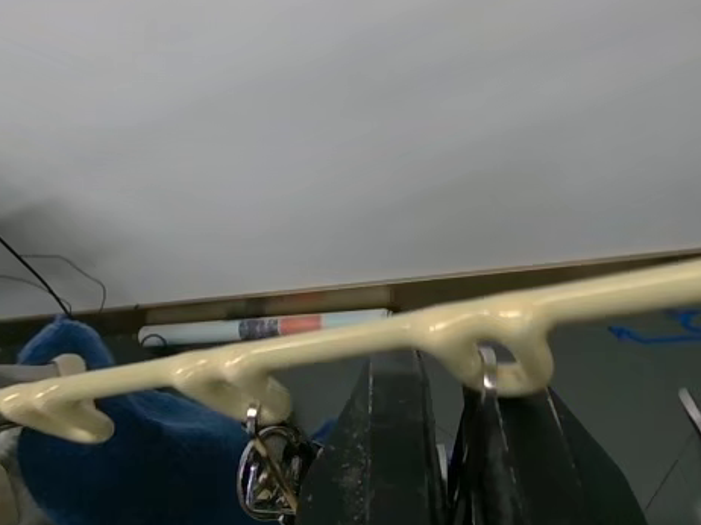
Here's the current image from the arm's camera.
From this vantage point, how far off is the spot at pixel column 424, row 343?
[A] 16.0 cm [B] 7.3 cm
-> [B]
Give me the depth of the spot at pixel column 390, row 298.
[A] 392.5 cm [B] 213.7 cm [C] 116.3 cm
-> [C]
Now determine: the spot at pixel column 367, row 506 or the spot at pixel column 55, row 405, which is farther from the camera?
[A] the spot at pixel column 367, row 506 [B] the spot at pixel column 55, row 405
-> [B]
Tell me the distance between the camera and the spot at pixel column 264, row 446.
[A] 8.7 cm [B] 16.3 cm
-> [A]
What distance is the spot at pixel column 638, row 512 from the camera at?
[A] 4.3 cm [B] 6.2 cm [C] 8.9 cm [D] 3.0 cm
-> [B]
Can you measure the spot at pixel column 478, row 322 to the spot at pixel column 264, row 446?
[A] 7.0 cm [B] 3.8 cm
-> [B]
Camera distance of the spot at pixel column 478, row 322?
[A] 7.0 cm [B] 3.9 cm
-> [A]
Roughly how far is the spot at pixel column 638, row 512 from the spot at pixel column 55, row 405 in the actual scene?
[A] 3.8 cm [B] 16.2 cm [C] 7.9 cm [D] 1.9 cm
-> [C]
